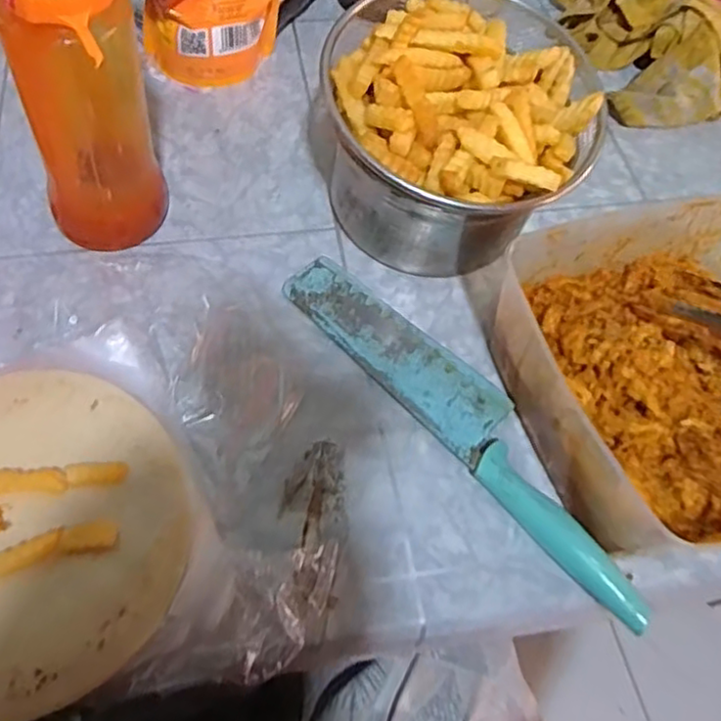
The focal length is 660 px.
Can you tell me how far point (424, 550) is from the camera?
1.390ft

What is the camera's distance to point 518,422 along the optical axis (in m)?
0.471

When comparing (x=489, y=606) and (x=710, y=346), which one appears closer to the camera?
(x=489, y=606)

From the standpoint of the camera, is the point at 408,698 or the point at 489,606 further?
the point at 408,698

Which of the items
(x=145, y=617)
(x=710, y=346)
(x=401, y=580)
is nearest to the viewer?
(x=145, y=617)

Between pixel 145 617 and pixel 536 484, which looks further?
pixel 536 484

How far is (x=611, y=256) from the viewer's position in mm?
475

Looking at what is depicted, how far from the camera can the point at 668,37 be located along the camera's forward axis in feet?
1.992

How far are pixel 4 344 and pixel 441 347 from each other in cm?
30.7

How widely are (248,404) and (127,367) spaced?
8.4cm

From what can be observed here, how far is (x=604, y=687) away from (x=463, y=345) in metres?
0.872

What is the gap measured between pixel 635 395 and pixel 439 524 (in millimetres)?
144

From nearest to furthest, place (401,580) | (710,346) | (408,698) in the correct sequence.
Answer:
(401,580) < (710,346) < (408,698)

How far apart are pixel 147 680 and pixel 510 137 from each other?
38.5 centimetres

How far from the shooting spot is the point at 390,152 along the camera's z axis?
0.409m

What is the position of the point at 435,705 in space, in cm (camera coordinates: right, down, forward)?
(5.2, 24.8, 51.6)

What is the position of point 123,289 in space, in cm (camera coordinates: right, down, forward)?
(-17.4, -5.2, 46.8)

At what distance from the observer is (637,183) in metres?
0.590

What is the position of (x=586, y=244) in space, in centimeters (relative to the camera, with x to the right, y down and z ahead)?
(14.9, -7.9, 45.2)

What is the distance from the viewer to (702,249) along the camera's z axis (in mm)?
494

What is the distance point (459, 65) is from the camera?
457 mm

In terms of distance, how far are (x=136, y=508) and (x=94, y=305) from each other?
15.9cm

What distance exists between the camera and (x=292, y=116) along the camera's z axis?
0.570 m
